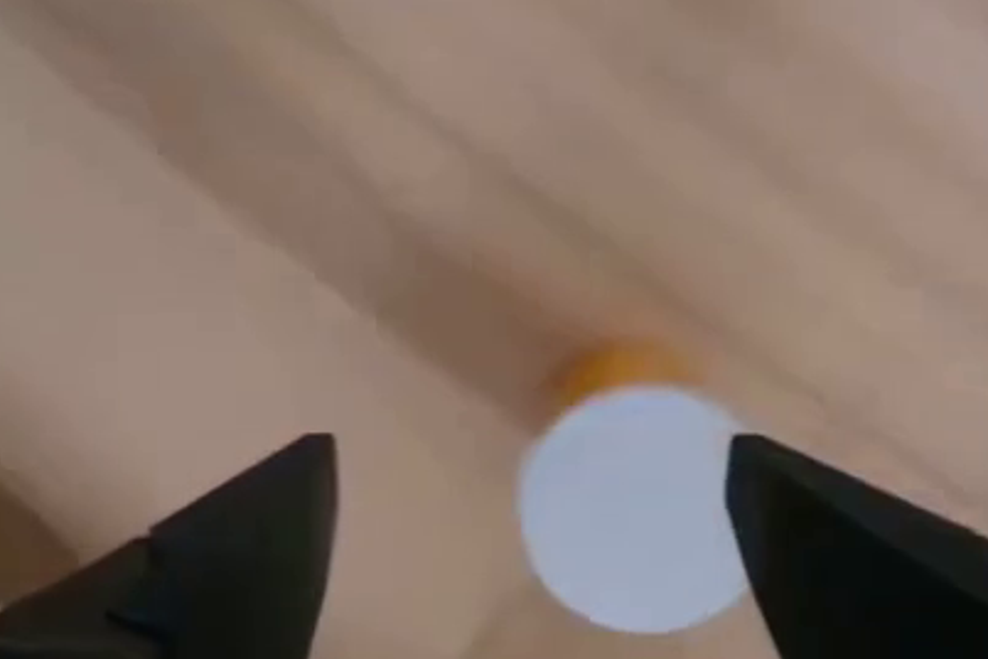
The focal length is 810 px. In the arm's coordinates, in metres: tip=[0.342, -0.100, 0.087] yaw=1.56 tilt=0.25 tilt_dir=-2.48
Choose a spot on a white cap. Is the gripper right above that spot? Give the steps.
White cap: at (632, 505)
Spot straight below the gripper: (570, 336)
Error right in the picture ≈ 0.014 m
Error up in the picture ≈ -0.019 m
Picture right, in the arm's axes = (cos(yaw), sin(yaw)) = (cos(1.56), sin(1.56)) = (0.011, 1.000)
Picture up, in the arm's axes = (-sin(yaw), cos(yaw)) = (-1.000, 0.011)
Move = error right · picture right + error up · picture up = 0.014 · (0.011, 1.000) + (-0.019) · (-1.000, 0.011) = (0.019, 0.014) m
Target = tip + move = (0.342, -0.100) + (0.019, 0.014) = (0.361, -0.086) m
Length of the move = √(0.019² + 0.014²) = 0.024 m
Lined up (within 0.02 m)? 0.024 ≥ 0.02, so no
